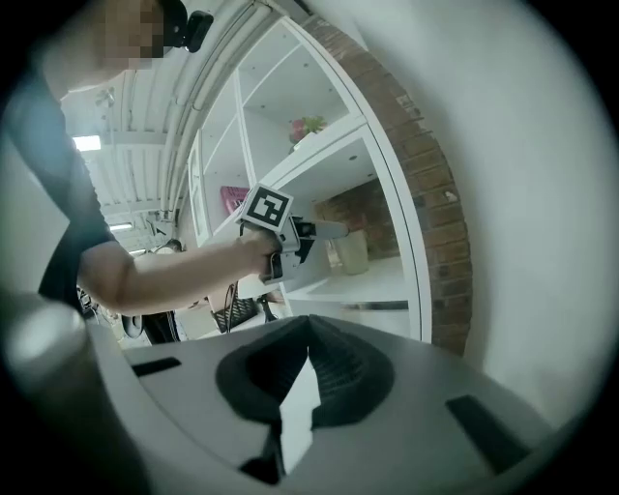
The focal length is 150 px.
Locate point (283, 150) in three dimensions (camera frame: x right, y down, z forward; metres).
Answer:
(-0.085, -0.308, 0.419)

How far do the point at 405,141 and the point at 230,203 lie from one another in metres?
0.726

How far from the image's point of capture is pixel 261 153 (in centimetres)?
35.3

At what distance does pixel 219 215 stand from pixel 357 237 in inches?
24.77

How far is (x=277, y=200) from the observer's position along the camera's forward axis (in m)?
0.213

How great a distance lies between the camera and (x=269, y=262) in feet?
0.779

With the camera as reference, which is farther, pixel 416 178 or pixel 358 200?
pixel 358 200

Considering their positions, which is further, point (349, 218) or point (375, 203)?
point (349, 218)

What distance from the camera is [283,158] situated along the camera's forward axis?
411mm

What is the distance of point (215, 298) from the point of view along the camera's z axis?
0.709 meters

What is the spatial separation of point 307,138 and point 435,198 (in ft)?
1.333

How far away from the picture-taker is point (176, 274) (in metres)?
0.152

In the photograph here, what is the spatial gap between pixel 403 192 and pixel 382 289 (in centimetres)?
14.7

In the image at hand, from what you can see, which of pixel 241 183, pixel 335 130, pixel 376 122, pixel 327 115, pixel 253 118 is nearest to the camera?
pixel 376 122

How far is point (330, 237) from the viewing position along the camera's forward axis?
0.877 feet

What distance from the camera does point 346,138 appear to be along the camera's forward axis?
0.190 meters

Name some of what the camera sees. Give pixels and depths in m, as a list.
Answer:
- cup (350, 251): 0.321 m

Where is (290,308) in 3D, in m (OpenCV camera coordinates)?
(-0.047, 0.152, 0.333)
